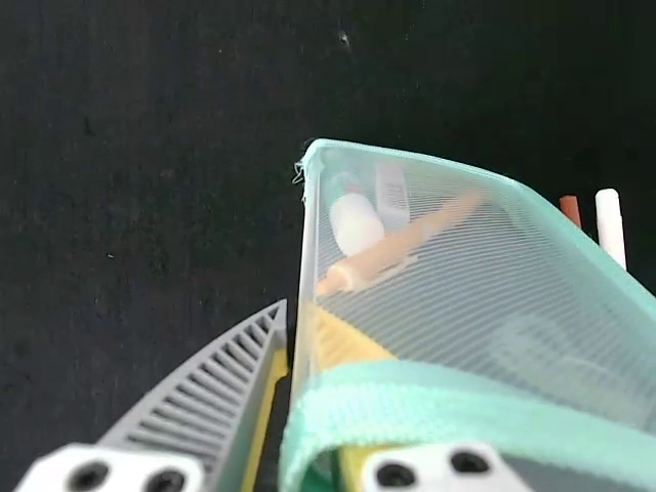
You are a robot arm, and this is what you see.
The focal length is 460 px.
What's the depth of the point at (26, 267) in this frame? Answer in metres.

Around 0.245 m.

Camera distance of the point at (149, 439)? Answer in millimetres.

About 84 mm.

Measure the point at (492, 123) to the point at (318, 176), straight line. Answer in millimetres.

~97 mm

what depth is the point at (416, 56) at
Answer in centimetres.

Maybe 22.2 cm.

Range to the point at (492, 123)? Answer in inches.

9.0 in.

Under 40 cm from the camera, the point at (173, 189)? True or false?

True

